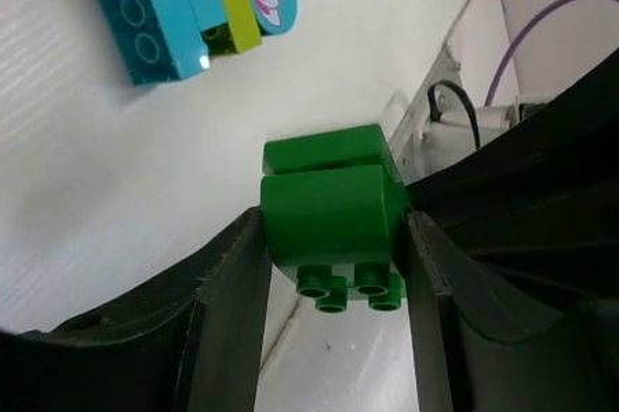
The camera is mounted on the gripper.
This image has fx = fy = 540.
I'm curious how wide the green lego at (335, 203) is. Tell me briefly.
Looks like 3.7 cm.
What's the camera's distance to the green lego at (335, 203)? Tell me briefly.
13.1 cm from the camera.
